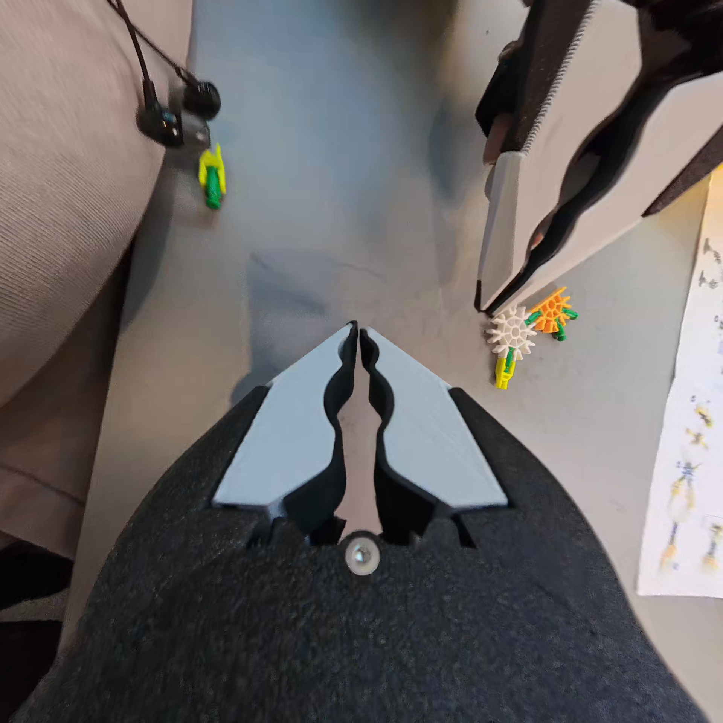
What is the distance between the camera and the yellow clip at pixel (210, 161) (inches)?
5.3 inches
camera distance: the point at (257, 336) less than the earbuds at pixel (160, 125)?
No
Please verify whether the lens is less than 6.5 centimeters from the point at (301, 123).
No
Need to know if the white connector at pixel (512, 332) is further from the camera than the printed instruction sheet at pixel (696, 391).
No
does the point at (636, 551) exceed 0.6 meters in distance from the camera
No
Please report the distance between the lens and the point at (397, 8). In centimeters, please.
17.1 centimeters
